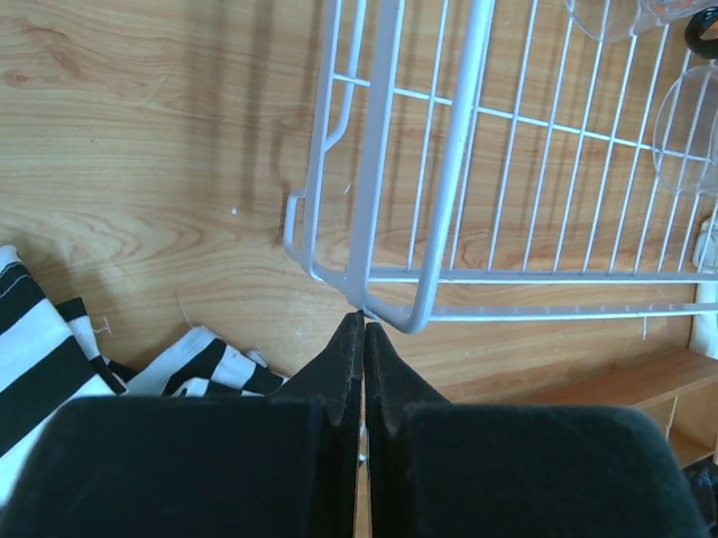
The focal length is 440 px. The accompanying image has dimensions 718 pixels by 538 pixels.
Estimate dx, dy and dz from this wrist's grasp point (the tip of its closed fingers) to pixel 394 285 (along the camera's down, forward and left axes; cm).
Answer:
(-1.1, 12.9, -1.9)

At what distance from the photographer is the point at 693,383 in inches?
14.50

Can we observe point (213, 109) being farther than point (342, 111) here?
No

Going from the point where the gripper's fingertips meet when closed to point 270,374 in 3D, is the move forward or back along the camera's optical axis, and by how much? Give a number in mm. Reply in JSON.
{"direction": "forward", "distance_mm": 96}

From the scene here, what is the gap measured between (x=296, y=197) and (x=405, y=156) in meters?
0.071

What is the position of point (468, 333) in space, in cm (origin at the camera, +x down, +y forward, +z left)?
(4.3, 31.3, -7.3)

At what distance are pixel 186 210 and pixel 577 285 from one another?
29.2cm

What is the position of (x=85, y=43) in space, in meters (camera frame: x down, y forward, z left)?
(-0.099, 0.186, 0.120)

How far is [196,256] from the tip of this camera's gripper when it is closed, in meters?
0.118

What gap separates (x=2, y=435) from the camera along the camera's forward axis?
178mm

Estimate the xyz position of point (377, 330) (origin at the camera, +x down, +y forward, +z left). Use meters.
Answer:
(0.017, 0.127, -0.003)

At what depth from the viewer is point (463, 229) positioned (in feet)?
0.954

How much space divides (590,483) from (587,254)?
0.352 meters

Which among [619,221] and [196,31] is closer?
[196,31]

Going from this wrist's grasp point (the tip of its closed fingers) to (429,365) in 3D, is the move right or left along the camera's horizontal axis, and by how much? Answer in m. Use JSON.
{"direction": "right", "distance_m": 0.045}

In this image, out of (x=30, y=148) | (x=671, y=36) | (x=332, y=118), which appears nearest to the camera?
(x=30, y=148)

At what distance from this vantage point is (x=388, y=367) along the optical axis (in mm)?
98

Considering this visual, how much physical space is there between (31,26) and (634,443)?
0.242m

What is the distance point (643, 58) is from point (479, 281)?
0.213 metres

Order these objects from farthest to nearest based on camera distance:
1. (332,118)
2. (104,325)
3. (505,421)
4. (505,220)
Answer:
(505,220) > (332,118) > (104,325) > (505,421)

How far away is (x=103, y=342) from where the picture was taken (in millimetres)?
216

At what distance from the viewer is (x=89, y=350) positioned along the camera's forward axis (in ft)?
0.594

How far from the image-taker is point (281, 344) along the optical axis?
256 millimetres

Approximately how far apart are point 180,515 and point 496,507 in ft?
0.071

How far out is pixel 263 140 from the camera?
0.740 feet

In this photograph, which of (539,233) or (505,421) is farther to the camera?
(539,233)

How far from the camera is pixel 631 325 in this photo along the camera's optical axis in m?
0.392
